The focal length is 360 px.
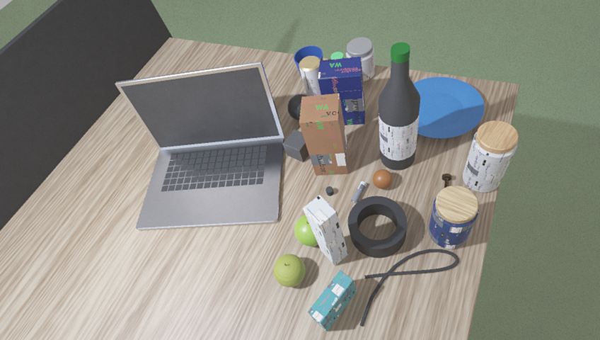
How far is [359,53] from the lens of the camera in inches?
35.32

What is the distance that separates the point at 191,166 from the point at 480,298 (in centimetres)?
117.1

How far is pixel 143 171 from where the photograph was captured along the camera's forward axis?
37.83 inches

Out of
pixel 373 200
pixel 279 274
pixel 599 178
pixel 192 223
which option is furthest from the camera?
pixel 599 178

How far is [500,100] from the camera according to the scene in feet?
2.783

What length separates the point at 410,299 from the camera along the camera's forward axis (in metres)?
0.651

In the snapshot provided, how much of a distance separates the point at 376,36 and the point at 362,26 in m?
0.149

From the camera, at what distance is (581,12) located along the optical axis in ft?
6.774

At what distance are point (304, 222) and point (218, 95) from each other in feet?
1.167

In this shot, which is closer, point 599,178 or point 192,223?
point 192,223

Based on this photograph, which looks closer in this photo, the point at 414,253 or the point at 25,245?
the point at 414,253

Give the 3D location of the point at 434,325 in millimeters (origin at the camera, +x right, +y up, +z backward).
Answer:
(232, -267, -620)

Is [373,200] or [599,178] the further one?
[599,178]

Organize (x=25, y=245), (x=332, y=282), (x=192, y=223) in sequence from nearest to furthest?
(x=332, y=282) → (x=192, y=223) → (x=25, y=245)

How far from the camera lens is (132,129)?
106.0cm

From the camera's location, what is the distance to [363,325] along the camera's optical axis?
0.640m

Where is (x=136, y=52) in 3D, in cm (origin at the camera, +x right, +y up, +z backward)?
(-53.7, 38.6, -118.7)

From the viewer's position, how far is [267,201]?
2.670 ft

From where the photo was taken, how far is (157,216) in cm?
85.4

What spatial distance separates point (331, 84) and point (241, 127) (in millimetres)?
249

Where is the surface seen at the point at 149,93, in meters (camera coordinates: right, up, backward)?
(-0.348, 0.178, -0.834)

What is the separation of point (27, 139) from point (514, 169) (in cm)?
181.8

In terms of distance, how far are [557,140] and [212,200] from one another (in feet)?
5.322
